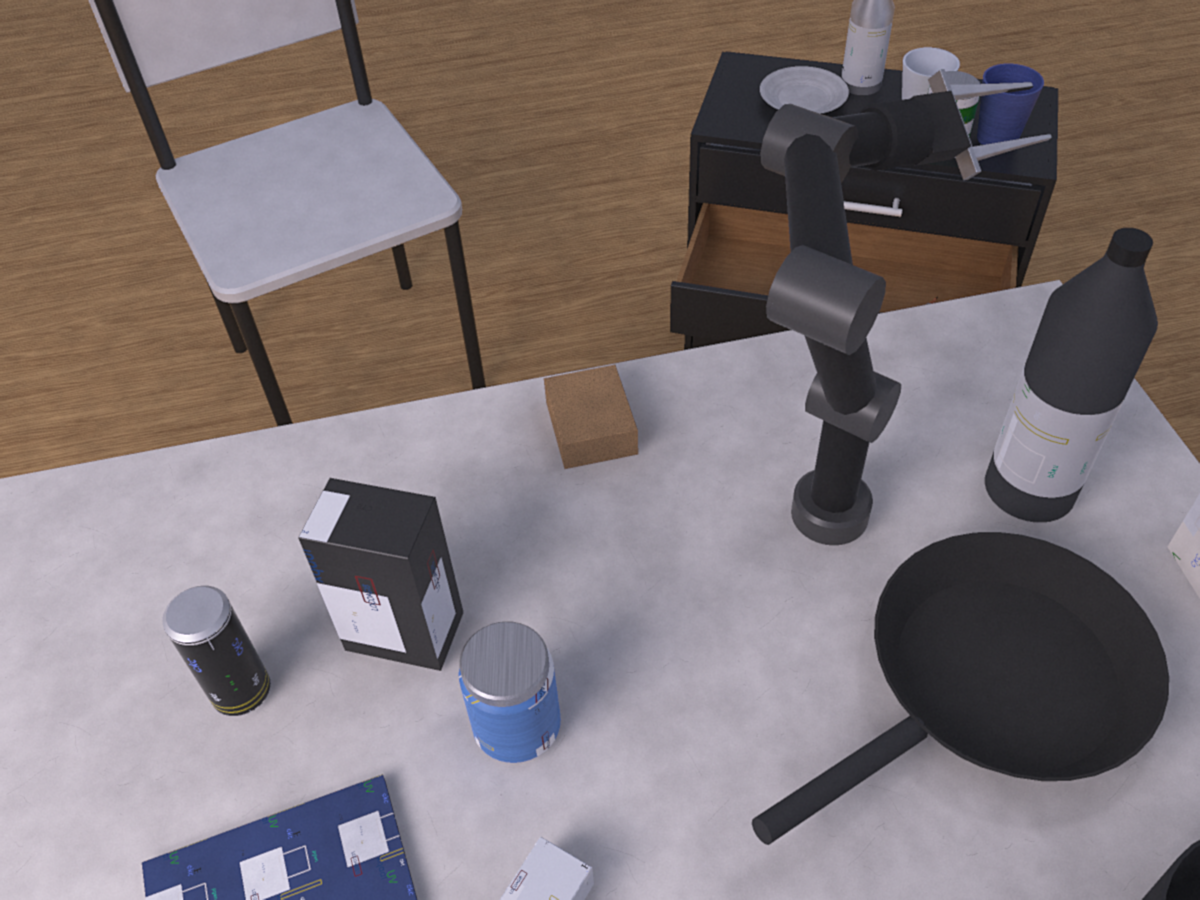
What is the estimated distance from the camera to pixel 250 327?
1.826 meters

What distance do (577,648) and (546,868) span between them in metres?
0.215

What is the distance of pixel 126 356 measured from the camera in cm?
233.7

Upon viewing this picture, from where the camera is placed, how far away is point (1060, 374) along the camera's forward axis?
93.5 centimetres

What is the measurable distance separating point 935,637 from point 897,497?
16.3 cm

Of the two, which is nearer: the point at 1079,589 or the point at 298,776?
the point at 298,776

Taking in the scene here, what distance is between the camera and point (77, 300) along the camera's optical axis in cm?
246.1

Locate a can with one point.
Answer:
(217, 650)

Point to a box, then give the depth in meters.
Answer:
(384,572), 0.882 meters

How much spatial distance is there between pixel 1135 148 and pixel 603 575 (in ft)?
7.381

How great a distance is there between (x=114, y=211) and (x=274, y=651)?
2.023 meters

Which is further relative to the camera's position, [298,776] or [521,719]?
[298,776]

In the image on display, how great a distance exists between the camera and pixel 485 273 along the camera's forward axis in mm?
2469

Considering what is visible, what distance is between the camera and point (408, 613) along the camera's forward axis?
923 millimetres

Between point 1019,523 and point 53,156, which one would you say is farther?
point 53,156

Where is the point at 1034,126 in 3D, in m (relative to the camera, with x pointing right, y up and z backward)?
(0.682, 0.507, -1.734)

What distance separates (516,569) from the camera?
3.475 ft

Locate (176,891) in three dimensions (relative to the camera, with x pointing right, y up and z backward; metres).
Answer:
(-0.330, -0.344, -0.861)

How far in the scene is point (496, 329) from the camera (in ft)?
7.707
